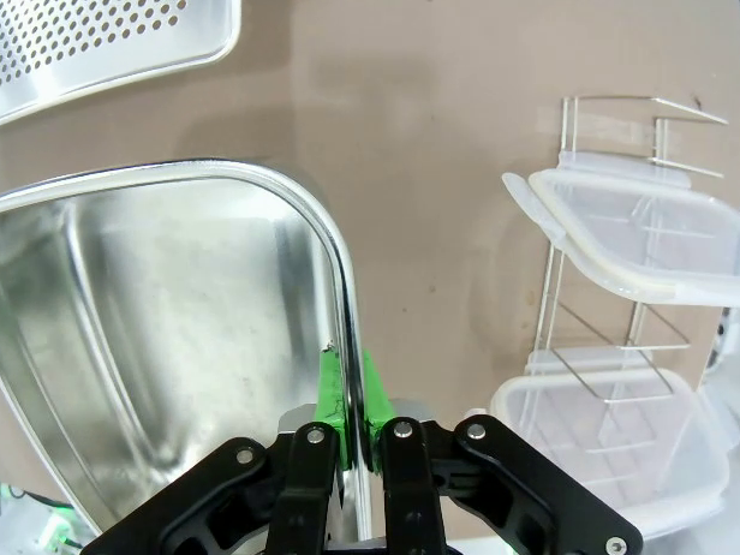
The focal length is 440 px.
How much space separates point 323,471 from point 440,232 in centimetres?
24.0

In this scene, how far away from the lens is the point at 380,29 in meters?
0.27

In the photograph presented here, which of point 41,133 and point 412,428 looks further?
point 41,133

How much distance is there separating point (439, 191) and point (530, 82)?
0.10m

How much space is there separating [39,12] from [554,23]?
418 mm

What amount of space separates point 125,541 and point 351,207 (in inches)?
10.26

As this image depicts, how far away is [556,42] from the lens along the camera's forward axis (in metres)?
0.27

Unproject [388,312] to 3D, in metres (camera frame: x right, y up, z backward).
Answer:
(0.014, -0.027, -0.329)

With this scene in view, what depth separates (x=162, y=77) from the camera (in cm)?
27.2

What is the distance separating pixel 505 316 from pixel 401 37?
219 millimetres

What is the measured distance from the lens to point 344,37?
0.876 ft

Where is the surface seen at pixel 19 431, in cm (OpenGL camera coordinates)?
(-42.0, -18.3, -38.0)

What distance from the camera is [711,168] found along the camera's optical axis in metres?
0.29

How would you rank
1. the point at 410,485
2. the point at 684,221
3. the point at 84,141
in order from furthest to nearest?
the point at 684,221
the point at 84,141
the point at 410,485

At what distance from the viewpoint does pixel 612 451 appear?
37.9cm

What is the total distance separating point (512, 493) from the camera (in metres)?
0.09

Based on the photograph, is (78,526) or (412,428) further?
(78,526)

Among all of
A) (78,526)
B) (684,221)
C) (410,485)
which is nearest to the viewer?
(410,485)

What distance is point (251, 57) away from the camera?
270mm

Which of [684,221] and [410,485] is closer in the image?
[410,485]

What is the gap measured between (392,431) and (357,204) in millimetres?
218

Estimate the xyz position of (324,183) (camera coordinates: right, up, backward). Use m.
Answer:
(-0.031, 0.065, -0.299)

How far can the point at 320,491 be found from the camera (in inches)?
3.30
